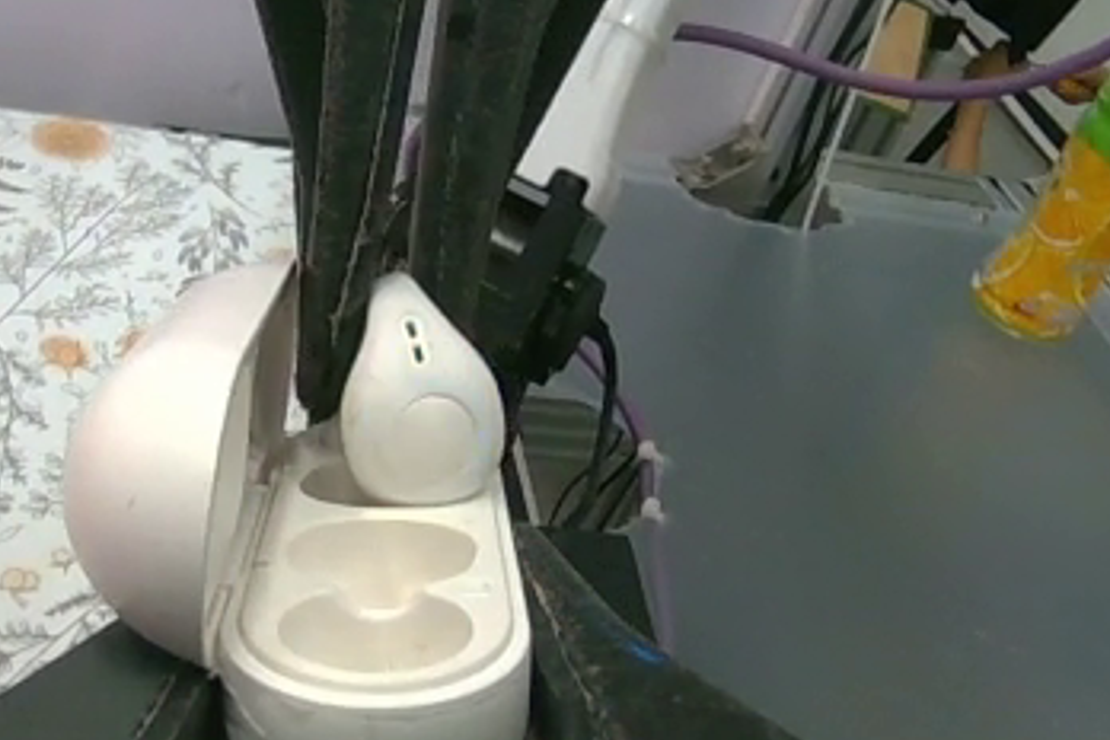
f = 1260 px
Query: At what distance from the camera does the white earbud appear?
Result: Close to 4.6 inches.
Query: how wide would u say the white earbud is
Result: Close to 0.6 inches.
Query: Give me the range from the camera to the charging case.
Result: That's 3.7 inches.
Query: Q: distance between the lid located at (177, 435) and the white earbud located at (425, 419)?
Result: 1.3 inches
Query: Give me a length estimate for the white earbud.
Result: Somewhere around 0.9 inches.
